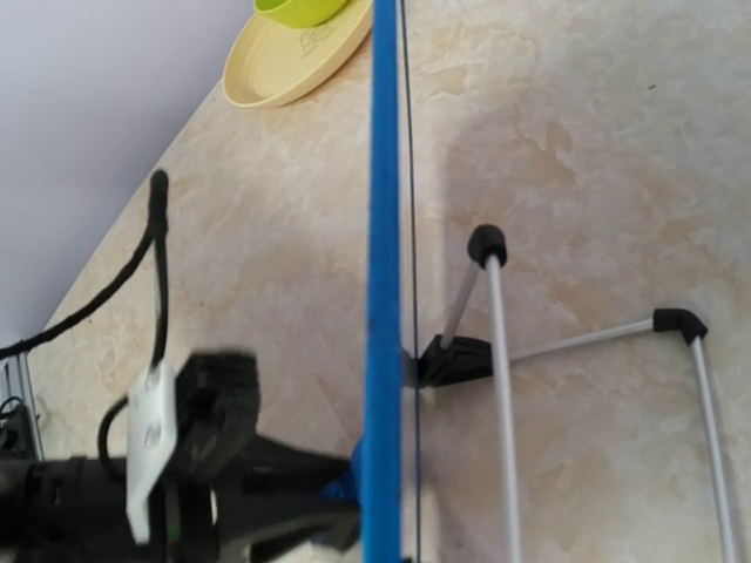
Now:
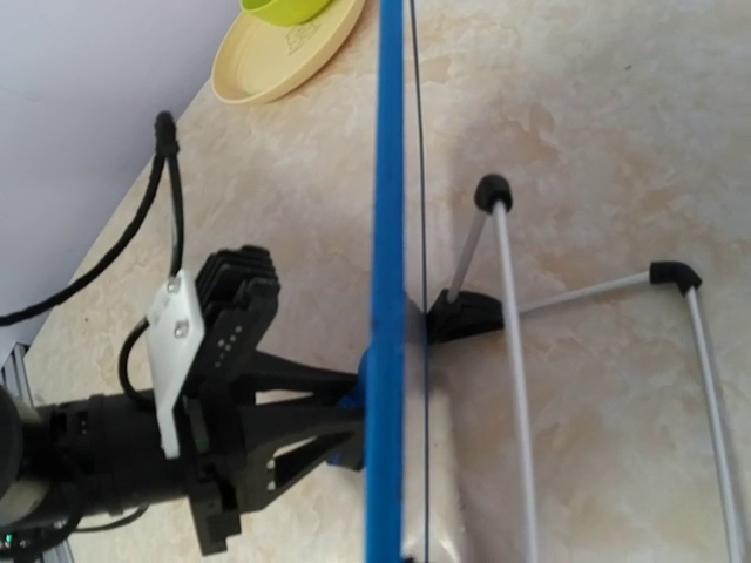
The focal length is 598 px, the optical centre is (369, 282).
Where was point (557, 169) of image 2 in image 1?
[574, 192]
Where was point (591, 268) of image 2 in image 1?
[605, 300]
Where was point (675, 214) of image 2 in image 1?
[696, 247]
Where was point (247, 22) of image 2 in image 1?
[260, 24]
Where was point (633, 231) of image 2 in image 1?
[650, 263]
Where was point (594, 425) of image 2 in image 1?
[600, 468]
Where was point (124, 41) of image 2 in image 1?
[136, 39]
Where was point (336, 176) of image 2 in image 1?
[344, 187]
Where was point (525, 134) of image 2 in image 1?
[541, 153]
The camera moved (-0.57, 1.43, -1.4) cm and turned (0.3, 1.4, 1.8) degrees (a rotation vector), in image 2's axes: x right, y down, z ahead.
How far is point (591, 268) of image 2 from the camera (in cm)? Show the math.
In image 1: (605, 300)
Lens distortion: too large to triangulate
Estimated depth ≈ 29.6 cm
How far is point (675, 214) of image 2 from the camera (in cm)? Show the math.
In image 1: (696, 247)
Lens distortion: too large to triangulate
Estimated depth ≈ 27.9 cm
